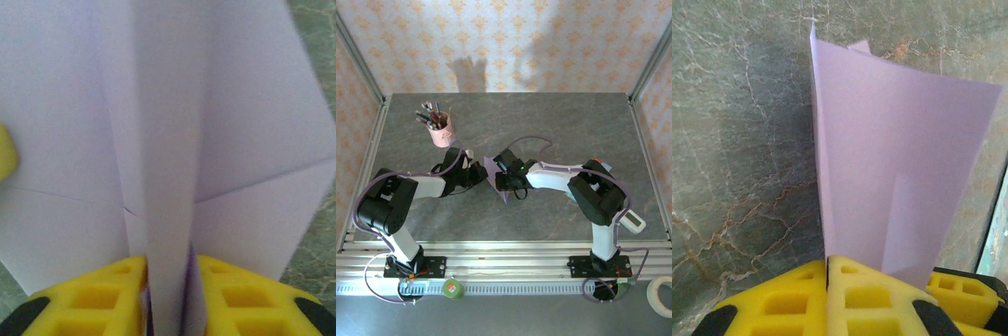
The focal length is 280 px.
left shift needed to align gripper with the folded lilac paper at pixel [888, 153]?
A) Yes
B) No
B
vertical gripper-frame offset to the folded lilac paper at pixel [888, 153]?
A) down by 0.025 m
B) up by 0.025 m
B
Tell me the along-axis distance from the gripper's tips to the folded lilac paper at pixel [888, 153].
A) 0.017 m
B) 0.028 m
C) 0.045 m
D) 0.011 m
C
